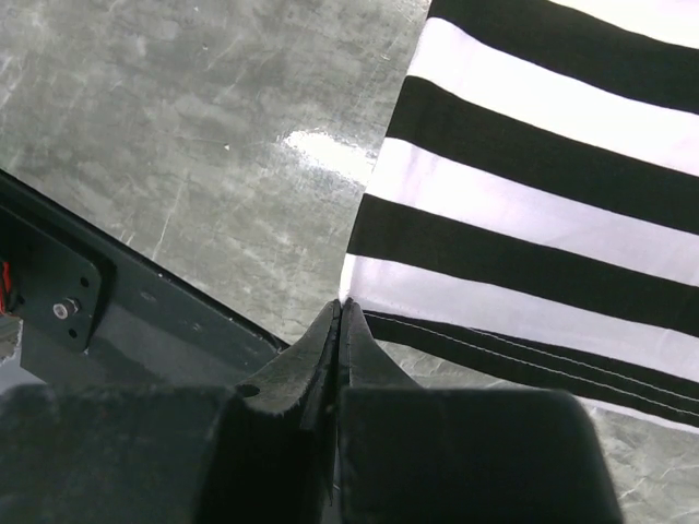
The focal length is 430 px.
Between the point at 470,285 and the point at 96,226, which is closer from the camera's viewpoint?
the point at 470,285

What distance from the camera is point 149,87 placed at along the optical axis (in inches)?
8.09

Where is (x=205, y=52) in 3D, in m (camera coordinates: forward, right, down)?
(0.192, -0.069, -0.094)

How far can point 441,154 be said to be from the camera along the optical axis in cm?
17.7

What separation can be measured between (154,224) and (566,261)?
205 millimetres

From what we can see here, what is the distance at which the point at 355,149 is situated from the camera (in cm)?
18.9

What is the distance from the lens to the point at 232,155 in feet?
0.674

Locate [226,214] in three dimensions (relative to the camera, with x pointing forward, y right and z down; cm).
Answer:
(21.7, -6.6, -2.3)

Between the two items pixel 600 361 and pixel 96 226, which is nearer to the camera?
pixel 600 361

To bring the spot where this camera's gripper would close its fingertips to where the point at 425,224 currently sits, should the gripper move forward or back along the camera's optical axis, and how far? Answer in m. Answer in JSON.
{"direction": "forward", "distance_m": 0.037}

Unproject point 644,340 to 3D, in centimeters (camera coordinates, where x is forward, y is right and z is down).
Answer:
(17.9, 12.1, 3.4)

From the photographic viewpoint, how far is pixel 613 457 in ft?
0.668

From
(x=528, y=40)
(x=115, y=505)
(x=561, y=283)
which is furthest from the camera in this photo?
(x=561, y=283)

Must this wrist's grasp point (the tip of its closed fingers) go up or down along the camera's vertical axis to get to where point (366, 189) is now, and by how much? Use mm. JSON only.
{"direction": "up", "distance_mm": 50}

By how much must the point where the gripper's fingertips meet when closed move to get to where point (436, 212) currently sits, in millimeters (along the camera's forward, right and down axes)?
(34, 39, -39)

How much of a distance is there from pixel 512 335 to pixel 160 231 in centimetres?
18.8

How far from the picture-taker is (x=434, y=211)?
0.184 meters

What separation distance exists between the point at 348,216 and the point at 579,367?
0.123 m

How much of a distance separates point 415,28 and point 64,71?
17.8cm

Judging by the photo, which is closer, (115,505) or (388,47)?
(115,505)

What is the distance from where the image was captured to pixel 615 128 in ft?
0.519

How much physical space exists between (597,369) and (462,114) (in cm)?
12.5

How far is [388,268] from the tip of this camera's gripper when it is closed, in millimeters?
53

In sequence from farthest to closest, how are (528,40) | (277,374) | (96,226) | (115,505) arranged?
(96,226) → (528,40) → (277,374) → (115,505)

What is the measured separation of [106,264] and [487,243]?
20.9cm

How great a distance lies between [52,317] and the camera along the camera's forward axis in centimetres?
26.1

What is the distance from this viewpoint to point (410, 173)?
18.1 cm
